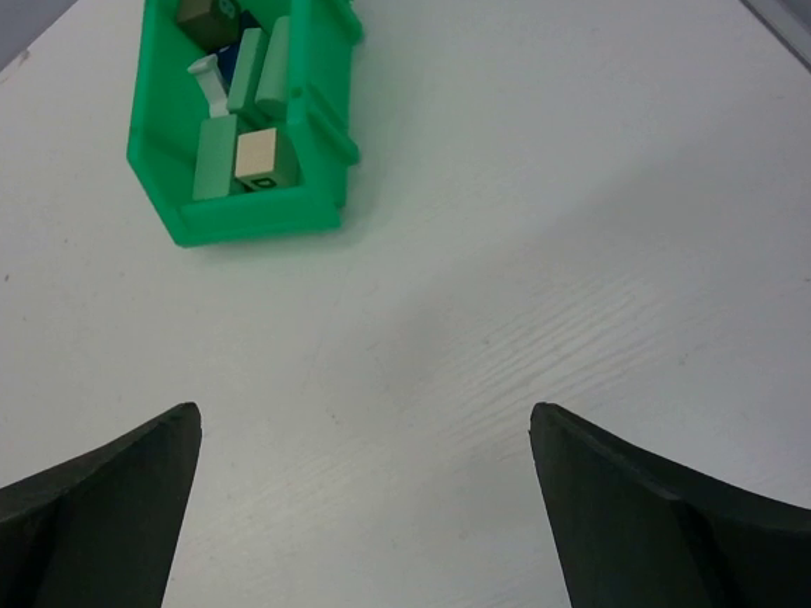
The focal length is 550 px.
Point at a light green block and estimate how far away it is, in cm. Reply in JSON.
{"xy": [272, 82], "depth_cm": 35.0}
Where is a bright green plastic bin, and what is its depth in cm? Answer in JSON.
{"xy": [326, 30], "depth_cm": 32.7}
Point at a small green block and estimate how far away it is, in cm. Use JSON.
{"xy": [254, 44], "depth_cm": 36.3}
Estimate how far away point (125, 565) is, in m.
0.103
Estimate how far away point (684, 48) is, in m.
0.287
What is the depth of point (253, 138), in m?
0.350
